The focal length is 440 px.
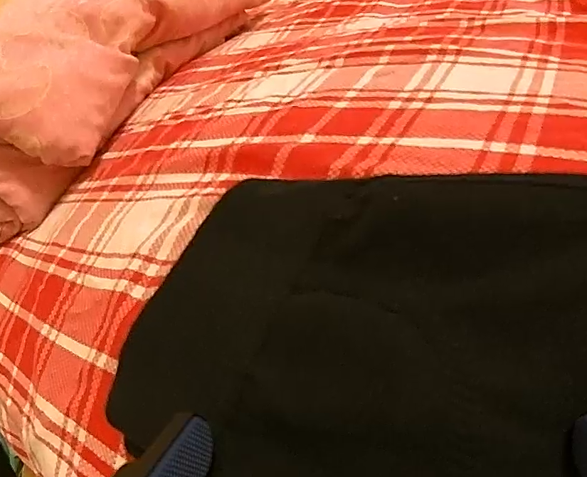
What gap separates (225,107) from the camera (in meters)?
0.326

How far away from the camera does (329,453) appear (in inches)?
3.95

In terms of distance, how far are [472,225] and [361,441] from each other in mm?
72

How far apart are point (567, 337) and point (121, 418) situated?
140mm

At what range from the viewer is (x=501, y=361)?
98mm

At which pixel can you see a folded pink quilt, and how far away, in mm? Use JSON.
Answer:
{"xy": [67, 82], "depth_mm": 333}

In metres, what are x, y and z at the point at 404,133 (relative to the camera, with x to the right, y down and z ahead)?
(0.053, -0.053, 0.206)

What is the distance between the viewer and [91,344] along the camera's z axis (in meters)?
0.205

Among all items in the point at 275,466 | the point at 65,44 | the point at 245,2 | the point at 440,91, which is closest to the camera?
the point at 275,466

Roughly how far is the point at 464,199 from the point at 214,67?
1.278 feet

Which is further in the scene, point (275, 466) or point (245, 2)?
point (245, 2)

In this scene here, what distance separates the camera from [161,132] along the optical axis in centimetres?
34.8

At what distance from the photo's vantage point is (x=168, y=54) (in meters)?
0.480

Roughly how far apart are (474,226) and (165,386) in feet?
0.360

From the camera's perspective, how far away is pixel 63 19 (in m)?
0.347

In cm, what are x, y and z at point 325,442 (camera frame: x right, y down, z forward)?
(0.7, 5.1, 10.2)

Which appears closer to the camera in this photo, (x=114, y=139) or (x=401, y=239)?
(x=401, y=239)

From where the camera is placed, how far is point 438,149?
0.610 feet
